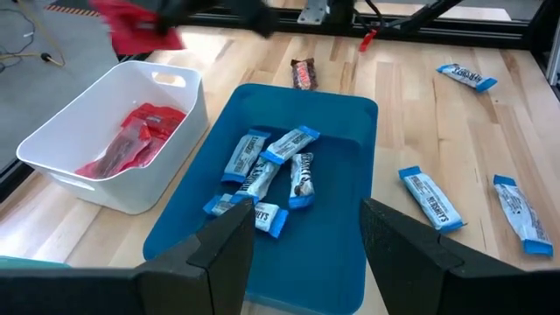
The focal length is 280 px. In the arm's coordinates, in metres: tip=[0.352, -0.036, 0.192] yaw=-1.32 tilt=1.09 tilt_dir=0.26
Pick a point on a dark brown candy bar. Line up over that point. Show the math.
Dark brown candy bar: at (304, 75)
Going straight down, the gripper lands: below the image
Offset right in the image ≈ 0.022 m
Offset up in the image ≈ 0.363 m
Image right, in the arm's axes = (cos(yaw), sin(yaw)) = (cos(-1.32), sin(-1.32)) = (0.248, -0.969)
Image up, in the arm's axes = (-sin(yaw), cos(yaw)) = (0.969, 0.248)
Move = offset right · image right + offset up · image up = 0.022 · (0.248, -0.969) + 0.363 · (0.969, 0.248) = (0.357, 0.069) m
Goal = tip + move = (0.352, -0.036) + (0.357, 0.069) = (0.709, 0.033) m
Length of the move = √(0.357² + 0.069²) = 0.364 m
Lined up before the move (within 0.02 m)? 0.364 ≥ 0.02, so no
